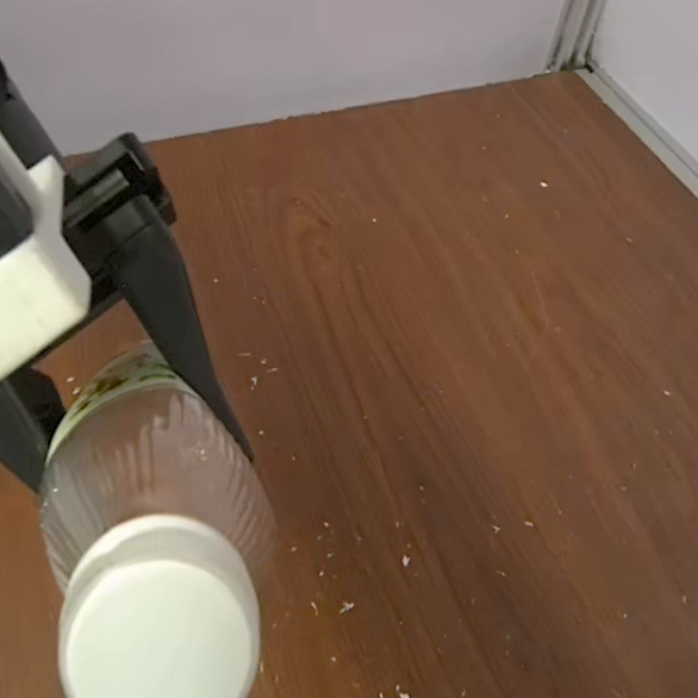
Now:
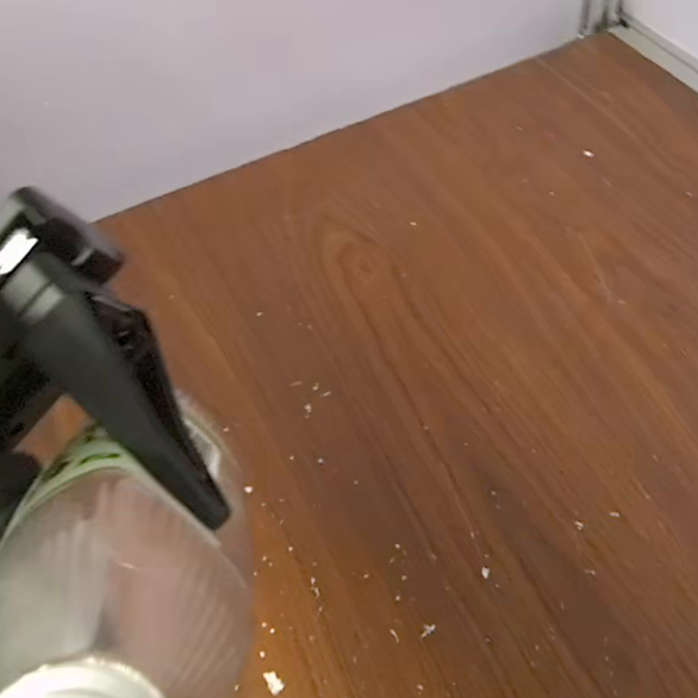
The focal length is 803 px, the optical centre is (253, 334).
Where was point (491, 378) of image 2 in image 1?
[430, 380]
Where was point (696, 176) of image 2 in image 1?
[636, 225]
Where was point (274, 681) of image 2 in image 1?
hidden
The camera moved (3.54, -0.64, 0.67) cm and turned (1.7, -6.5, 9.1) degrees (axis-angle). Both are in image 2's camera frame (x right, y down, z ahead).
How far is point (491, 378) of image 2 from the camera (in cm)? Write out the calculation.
In image 1: (430, 380)
Lens distortion: small
Corrected for the turn = (430, 380) rotated by (-1.7, 6.5, -9.1) degrees = (536, 369)
Disparity in x = 536 - 491 = 45 px
Pixels from centre = 536 - 253 = 283 px
Depth = (focal length · move right - pixels from centre · move ahead) / disparity = (803 · 3.54 - 283 · 0.67) / 45 = (2842.62 - 189.61) / 45 = 2653.01 / 45 = 59.0 cm
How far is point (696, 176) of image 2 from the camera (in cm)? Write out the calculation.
In image 1: (636, 225)
Lens distortion: small, but non-square pixels can throw off triangulation
Depth by eye ≈ 69.8 cm
